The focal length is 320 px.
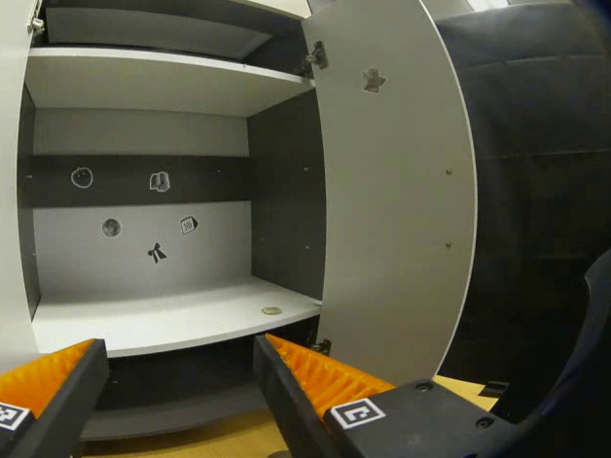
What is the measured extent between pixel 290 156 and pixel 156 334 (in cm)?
43.5

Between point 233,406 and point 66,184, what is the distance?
22.84 inches

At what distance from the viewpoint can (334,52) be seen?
17.67 inches

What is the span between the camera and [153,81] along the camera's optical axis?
0.400 metres

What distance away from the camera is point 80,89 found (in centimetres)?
36.5

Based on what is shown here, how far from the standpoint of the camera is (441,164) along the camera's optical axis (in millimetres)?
359

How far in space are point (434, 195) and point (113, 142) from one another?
1.916 feet

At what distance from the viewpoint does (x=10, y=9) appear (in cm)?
10.5

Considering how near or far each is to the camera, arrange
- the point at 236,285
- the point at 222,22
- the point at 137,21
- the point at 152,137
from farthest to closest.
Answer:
the point at 236,285 → the point at 152,137 → the point at 222,22 → the point at 137,21

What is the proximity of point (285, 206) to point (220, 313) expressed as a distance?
0.269 meters

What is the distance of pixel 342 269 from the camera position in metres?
0.509

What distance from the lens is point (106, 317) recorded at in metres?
0.406

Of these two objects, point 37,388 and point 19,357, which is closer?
point 37,388

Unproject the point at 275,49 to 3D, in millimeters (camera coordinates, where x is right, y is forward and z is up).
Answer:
(-28, 560, 425)

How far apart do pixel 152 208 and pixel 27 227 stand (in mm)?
265

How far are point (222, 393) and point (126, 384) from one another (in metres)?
0.186

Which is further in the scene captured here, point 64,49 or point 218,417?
point 218,417

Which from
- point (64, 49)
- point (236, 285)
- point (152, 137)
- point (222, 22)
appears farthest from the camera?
point (236, 285)

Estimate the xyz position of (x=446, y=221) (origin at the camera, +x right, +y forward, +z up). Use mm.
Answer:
(181, 365, 6)

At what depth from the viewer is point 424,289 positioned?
39.3 cm

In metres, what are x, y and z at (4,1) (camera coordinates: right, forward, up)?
(-0.209, 0.088, 0.210)

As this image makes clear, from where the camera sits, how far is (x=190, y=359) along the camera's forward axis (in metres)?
0.611

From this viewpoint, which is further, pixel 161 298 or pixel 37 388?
pixel 161 298
